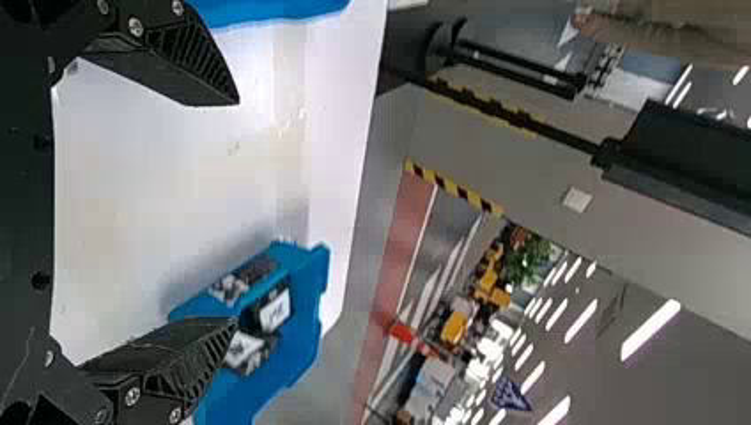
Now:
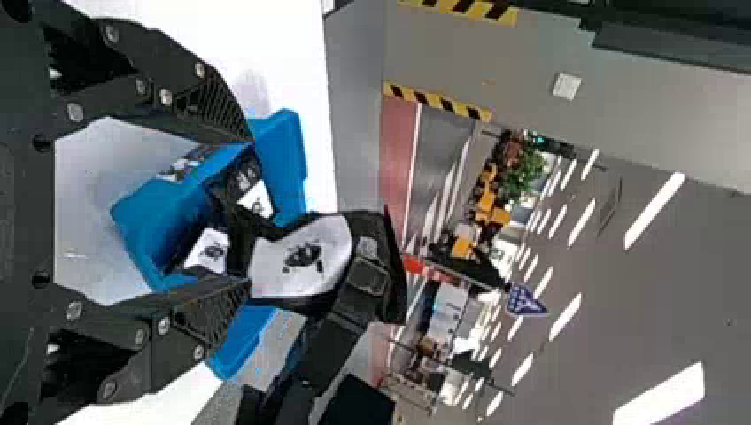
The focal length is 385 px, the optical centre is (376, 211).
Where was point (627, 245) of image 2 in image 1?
[624, 356]
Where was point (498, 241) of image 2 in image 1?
[494, 321]
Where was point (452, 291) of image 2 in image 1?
[438, 366]
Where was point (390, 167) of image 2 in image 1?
[400, 231]
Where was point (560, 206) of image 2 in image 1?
[562, 298]
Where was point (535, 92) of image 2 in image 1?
[548, 199]
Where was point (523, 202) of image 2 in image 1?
[525, 287]
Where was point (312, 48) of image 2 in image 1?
[351, 181]
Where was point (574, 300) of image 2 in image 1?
[562, 403]
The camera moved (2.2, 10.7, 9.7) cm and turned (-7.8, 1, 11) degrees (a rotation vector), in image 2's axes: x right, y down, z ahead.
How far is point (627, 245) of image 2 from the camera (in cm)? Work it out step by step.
In image 1: (624, 356)
Lens distortion: small
Corrected for the turn = (624, 356) rotated by (7.8, -1, -11) degrees = (624, 251)
Disparity in y = 251 - 245 = 6 px, too small to triangulate
Depth ~ 462.6 cm
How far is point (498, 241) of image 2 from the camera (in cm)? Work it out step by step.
In image 1: (494, 321)
Lens distortion: small
Corrected for the turn = (494, 321) rotated by (7.8, -1, -11) degrees = (497, 243)
Disparity in y = 243 - 241 = 2 px, too small to triangulate
Depth ~ 990.7 cm
